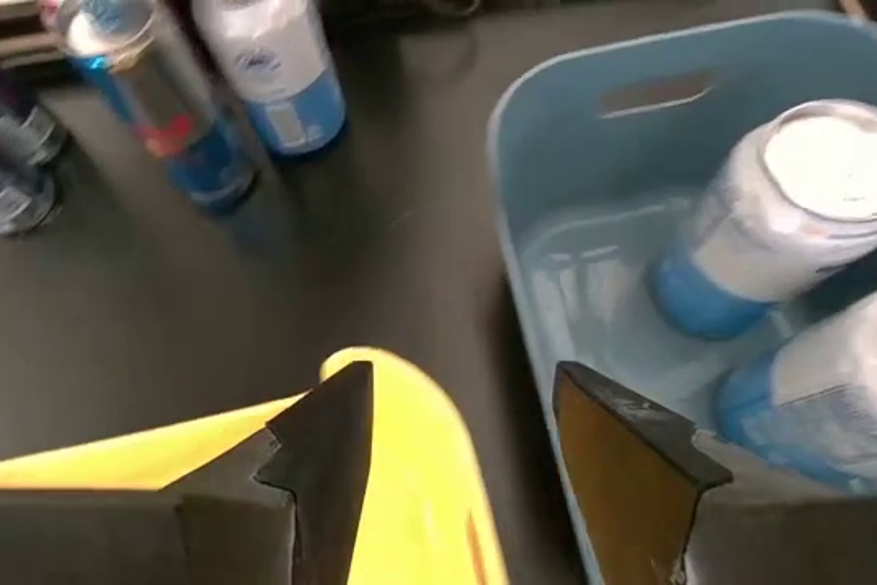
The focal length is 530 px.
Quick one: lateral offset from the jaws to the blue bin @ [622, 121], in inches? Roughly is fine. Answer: Close to 4 in to the right.
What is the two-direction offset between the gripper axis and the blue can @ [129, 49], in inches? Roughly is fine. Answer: To line the gripper up with the blue can @ [129, 49] in its own frame, it should move 6 in to the left and 3 in up.
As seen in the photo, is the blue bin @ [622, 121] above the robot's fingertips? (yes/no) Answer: Yes.
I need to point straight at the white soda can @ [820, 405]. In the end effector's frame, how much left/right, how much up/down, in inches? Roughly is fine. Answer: The gripper should go 6 in to the right and 2 in down.
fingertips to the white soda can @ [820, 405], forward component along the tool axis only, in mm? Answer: 77 mm along the approach axis.
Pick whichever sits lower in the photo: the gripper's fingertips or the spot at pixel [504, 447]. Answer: In the photo, the spot at pixel [504, 447] appears lower than the gripper's fingertips.
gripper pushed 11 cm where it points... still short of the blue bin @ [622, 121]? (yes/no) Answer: yes
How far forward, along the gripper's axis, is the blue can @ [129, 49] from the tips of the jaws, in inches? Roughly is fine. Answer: Approx. 7 in.
